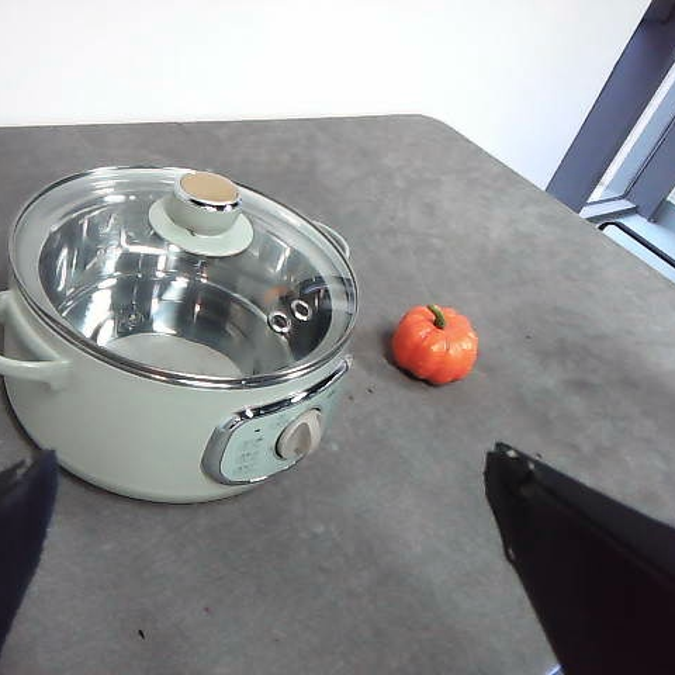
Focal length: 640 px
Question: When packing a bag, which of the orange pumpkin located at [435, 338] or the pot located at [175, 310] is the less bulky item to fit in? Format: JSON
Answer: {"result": "the orange pumpkin"}

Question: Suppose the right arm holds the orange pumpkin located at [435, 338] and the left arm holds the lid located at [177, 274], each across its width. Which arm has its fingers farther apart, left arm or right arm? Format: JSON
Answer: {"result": "left arm"}

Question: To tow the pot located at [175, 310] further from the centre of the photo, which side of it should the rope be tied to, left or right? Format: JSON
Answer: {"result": "left"}

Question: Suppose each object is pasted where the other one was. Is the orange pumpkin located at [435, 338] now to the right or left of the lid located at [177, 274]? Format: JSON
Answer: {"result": "left"}

